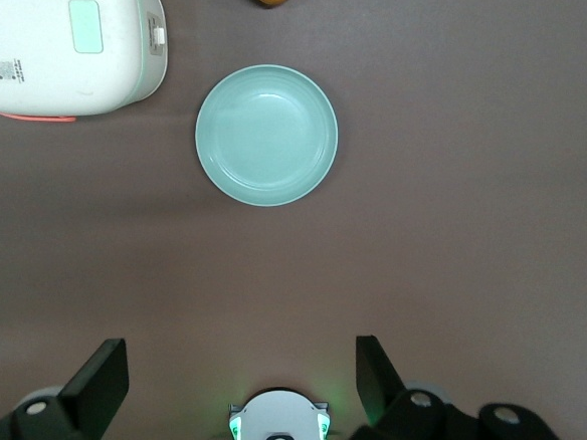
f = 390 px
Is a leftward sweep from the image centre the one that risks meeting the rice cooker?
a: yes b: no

a: yes

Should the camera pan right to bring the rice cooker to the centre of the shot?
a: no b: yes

a: no

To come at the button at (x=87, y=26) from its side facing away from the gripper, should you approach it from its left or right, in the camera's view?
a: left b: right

a: left

